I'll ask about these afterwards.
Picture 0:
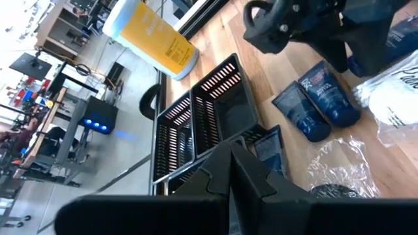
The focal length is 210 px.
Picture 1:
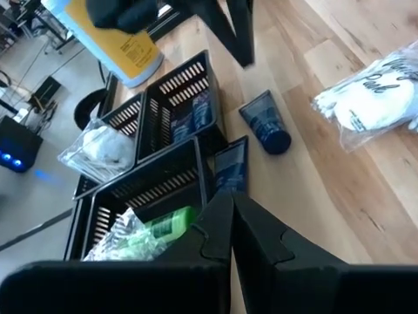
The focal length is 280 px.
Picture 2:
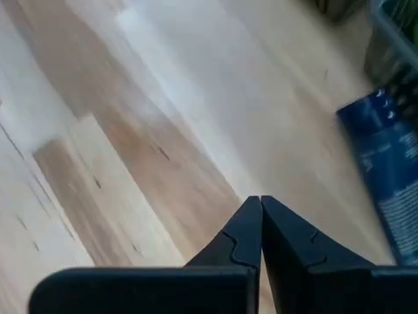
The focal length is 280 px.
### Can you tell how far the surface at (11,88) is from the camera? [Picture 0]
~3382 mm

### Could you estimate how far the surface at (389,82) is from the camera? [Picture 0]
~215 mm

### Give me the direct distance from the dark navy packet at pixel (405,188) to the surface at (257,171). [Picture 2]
~75 mm

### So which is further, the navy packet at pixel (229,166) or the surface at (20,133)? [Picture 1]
the surface at (20,133)

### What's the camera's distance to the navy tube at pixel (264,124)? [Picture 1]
~295 mm

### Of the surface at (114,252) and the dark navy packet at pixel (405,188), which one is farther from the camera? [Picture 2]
the surface at (114,252)

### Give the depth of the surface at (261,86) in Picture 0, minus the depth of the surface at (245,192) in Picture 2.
202 mm

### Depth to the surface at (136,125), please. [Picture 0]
~2952 mm

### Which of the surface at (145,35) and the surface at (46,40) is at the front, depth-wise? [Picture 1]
the surface at (145,35)

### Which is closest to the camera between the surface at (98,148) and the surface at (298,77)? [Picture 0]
the surface at (298,77)

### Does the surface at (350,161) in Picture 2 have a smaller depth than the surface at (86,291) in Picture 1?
no

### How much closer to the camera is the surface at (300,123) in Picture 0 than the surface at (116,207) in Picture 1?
94 mm

